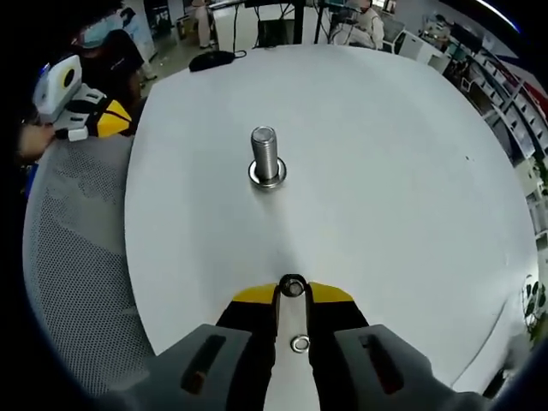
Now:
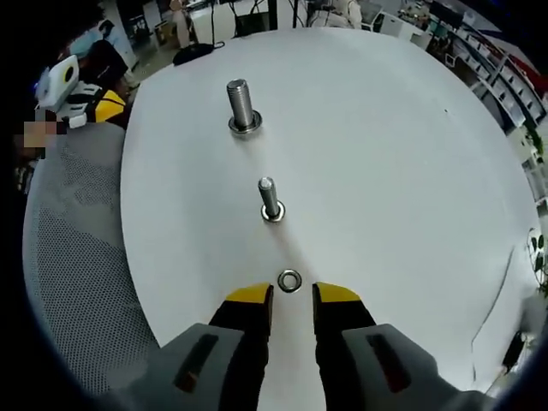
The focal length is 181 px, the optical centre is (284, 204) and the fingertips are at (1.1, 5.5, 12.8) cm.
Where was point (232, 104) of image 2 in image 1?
[255, 155]
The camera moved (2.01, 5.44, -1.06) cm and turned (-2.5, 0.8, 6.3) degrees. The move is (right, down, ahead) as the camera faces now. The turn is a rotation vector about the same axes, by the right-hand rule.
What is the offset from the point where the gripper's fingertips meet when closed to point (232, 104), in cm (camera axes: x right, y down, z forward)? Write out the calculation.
Match in image 1: (255, 155)
Lens distortion: too large to triangulate
Estimated depth ≈ 15.1 cm
Right of the camera ≈ -5.1 cm
Down from the camera ≈ -9.6 cm
Offset = (right, down, depth) - fingertips = (-5.1, -9.6, 15.1) - (1.1, 5.5, 12.8) = (-6.2, -15.1, 2.3) cm
Between the fingers? no
